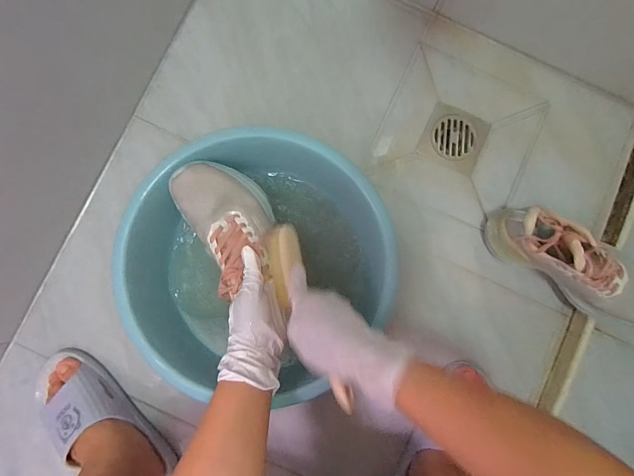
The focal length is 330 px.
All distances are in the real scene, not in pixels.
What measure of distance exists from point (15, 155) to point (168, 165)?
0.207 metres

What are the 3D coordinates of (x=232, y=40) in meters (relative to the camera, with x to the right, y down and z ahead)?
(-0.143, -0.335, 0.558)

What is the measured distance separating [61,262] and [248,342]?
0.366 metres

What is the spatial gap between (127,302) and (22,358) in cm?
27.9

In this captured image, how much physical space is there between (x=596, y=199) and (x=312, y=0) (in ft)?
1.958

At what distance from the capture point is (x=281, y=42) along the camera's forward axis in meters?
0.562

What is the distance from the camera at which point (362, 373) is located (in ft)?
0.952

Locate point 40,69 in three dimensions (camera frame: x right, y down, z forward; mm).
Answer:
(-349, -213, 414)

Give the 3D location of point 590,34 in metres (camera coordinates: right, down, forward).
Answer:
(0.438, -0.326, 0.525)

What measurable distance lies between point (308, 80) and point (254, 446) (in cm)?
53.2

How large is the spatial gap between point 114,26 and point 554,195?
2.412 feet

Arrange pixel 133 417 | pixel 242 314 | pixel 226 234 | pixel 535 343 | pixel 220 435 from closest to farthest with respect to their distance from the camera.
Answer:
pixel 220 435, pixel 242 314, pixel 226 234, pixel 133 417, pixel 535 343

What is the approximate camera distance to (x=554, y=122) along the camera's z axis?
22.15 inches

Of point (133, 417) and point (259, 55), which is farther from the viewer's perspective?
point (259, 55)

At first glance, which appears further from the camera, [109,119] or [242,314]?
[109,119]

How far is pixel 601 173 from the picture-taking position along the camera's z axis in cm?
56.0

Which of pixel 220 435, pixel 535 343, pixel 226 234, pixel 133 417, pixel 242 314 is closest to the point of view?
pixel 220 435

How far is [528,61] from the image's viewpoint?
0.569 meters

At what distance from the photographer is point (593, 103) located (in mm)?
555

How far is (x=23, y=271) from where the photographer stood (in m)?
0.482

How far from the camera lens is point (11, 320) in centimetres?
49.0

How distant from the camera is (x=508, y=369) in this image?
0.515 metres

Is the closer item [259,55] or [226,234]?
[226,234]
